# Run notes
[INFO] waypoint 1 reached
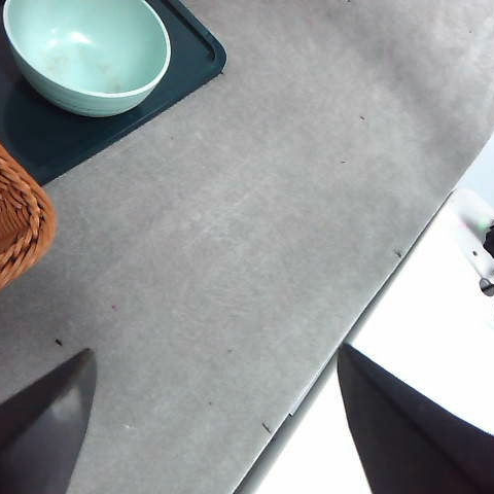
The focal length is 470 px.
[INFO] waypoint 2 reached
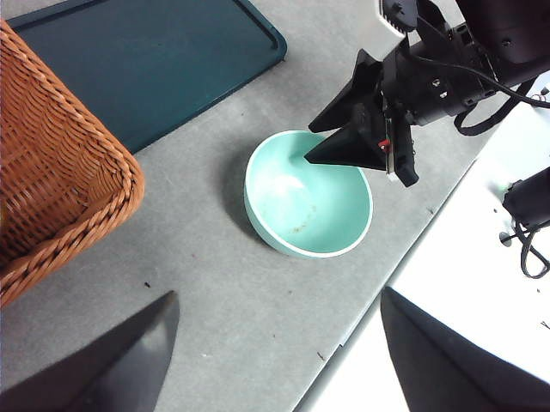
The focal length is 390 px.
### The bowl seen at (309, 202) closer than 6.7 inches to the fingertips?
No.

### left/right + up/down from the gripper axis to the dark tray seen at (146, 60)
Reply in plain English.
5.3 inches to the left and 2.8 inches up, then it's aligned.

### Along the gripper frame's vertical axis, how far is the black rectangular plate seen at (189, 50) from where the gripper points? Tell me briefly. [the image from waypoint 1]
3.6 inches up in the wrist view.

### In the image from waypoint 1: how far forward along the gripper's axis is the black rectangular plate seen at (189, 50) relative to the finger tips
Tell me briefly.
Roughly 15.3 inches ahead of the tips.

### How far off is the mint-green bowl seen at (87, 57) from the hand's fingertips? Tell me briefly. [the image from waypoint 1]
14.2 inches.

